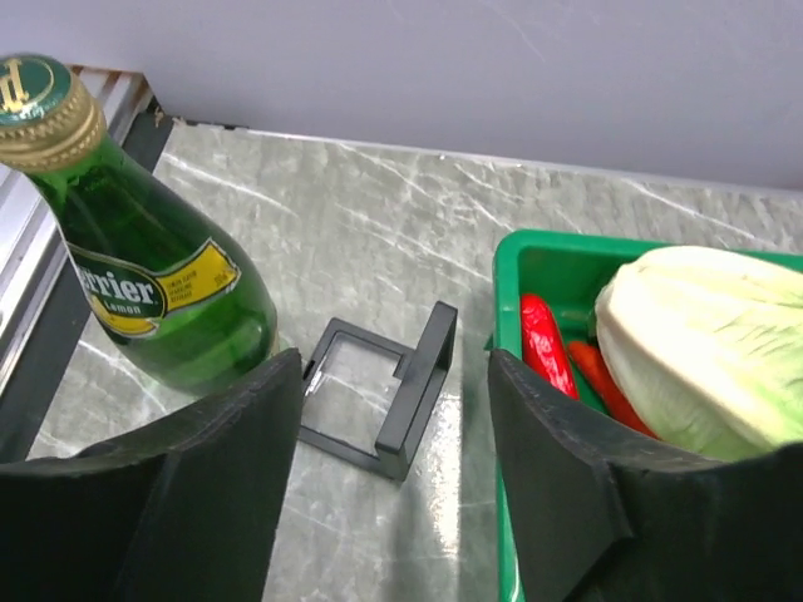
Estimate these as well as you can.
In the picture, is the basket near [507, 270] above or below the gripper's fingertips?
In the picture, the basket near [507, 270] is above the gripper's fingertips.

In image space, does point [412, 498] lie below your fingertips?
Yes.

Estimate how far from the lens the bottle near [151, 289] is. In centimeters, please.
Roughly 17cm.

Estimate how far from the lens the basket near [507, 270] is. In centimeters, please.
Roughly 25cm.

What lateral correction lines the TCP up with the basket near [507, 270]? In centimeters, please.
5cm to the right, roughly.

